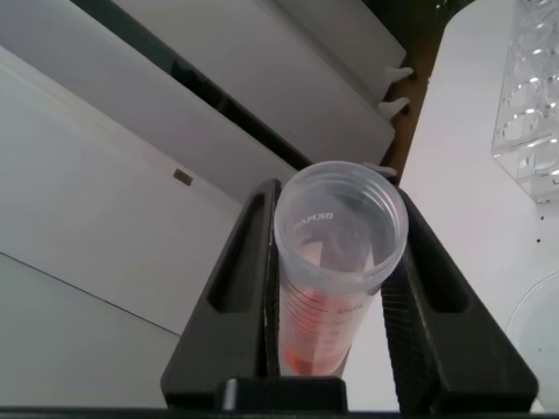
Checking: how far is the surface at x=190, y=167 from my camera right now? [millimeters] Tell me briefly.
Maybe 1110 mm.

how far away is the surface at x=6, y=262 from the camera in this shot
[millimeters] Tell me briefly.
Approximately 915 mm.

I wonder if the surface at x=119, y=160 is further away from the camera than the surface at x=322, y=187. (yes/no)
Yes

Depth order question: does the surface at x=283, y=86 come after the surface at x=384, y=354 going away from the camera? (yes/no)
Yes

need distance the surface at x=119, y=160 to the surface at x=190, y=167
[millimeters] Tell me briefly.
Roughly 288 mm.

